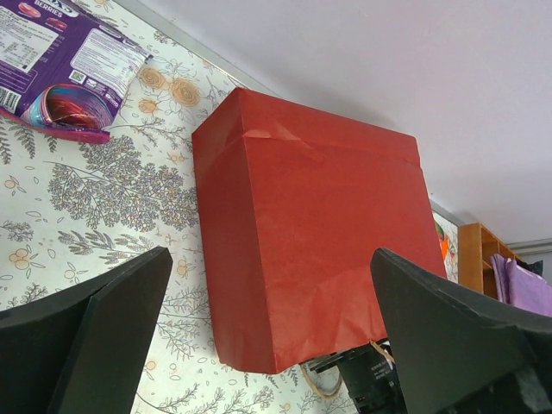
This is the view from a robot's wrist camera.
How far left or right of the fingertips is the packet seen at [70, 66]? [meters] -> left: 0.196 meters
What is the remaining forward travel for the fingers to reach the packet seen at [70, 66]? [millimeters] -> 231 millimeters
